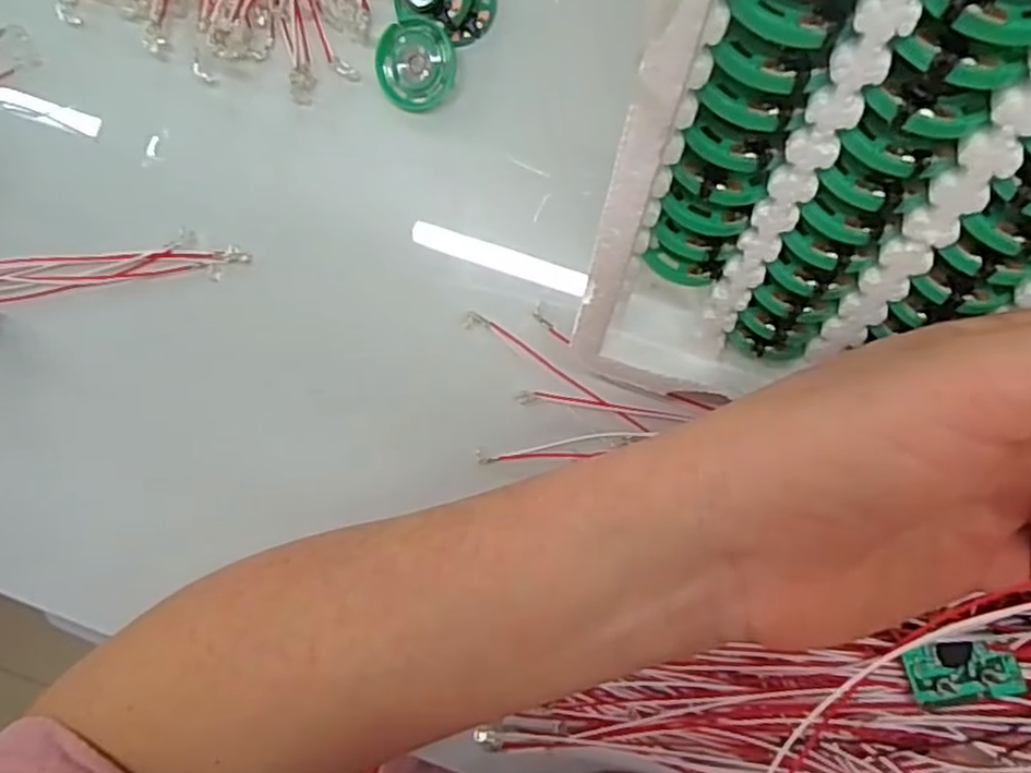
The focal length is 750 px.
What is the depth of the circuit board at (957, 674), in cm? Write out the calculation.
Edges: (907, 681), (1020, 666)
Physical size ≈ 3.3 cm
Apparent size = √((1020 - 907)² + (681 - 666)²) = 114 px
Depth = focal length · physical size / apparent size = 750 · 3.3 / 114 = 21.7 cm
